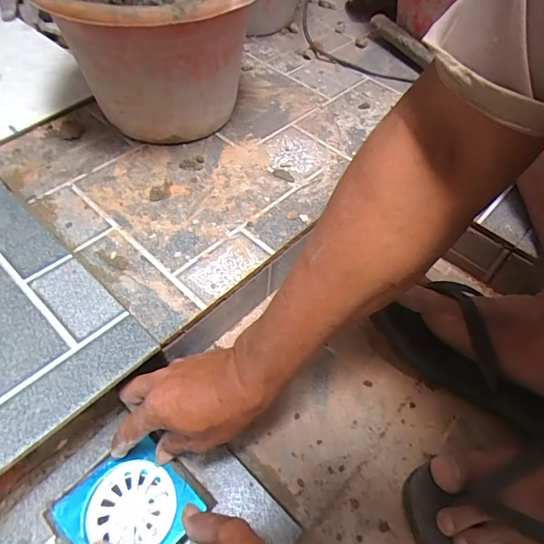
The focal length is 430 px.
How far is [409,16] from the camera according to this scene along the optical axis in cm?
76.5

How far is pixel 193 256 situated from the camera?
0.48 metres

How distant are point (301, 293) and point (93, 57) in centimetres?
36.6

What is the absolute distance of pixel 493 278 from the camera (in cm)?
56.3

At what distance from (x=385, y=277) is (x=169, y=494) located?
0.949 feet

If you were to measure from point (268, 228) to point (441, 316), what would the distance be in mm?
214

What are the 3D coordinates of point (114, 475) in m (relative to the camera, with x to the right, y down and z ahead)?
(-0.149, 0.192, 0.429)

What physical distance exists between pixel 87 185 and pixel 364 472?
0.46 meters

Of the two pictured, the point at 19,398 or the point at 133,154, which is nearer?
the point at 19,398

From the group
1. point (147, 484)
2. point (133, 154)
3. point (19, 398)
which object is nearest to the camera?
point (19, 398)

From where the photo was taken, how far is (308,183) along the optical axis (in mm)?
560

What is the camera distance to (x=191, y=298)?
448mm

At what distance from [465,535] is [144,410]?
0.30m

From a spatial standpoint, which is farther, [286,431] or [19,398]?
[286,431]

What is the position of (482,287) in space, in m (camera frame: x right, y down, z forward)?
(0.285, 0.020, 0.574)

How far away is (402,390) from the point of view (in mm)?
487

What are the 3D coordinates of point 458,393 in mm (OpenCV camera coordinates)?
(206, 133, 477)

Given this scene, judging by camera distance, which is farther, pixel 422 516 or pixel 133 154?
pixel 133 154

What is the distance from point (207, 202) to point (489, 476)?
0.41m

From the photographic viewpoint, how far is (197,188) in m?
0.54

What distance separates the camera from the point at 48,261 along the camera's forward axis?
46.8 centimetres

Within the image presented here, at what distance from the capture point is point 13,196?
52.1 cm

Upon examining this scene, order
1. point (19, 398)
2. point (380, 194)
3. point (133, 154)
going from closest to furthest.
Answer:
1. point (380, 194)
2. point (19, 398)
3. point (133, 154)
